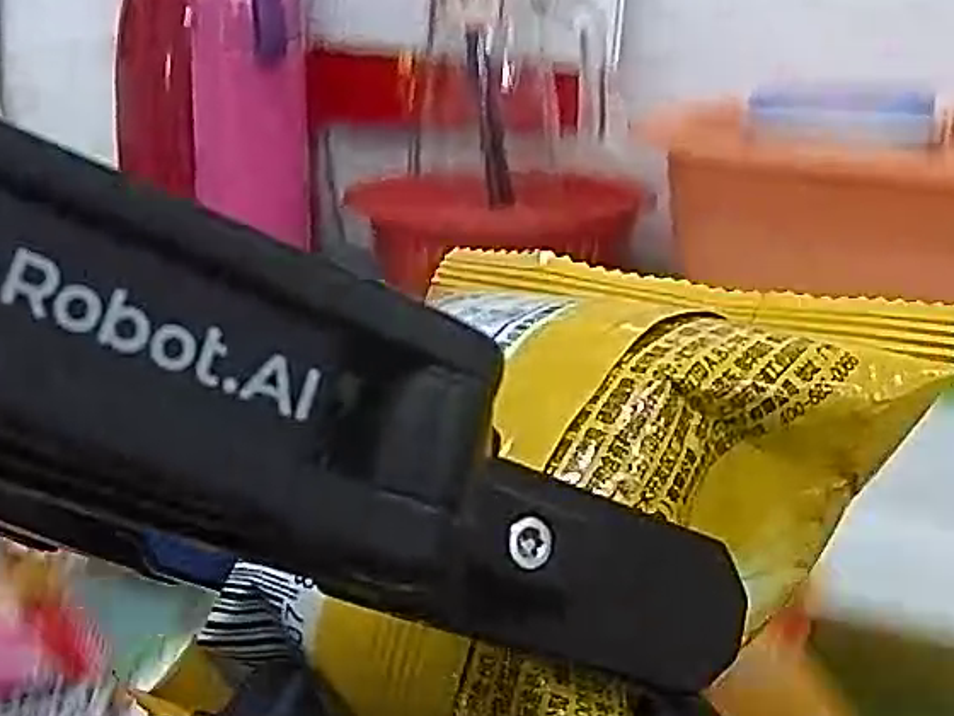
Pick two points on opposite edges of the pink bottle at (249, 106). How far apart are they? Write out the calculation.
Physical span: about 6.2 cm
Endpoints: (193, 107), (307, 105)
Apparent span = sqrt((307 - 193)^2 + (107 - 105)^2) = 114 px
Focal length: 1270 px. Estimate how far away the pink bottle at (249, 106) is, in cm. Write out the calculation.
Depth = focal length * physical span / apparent span = 1270 * 6.2 / 114 = 69.1 cm
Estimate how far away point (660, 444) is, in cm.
13.0
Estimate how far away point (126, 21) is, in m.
0.767
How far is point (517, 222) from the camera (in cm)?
66.7
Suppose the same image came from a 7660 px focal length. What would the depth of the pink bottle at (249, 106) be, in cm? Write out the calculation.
Depth = focal length * physical span / apparent span = 7660 * 6.2 / 114 = 416.6 cm
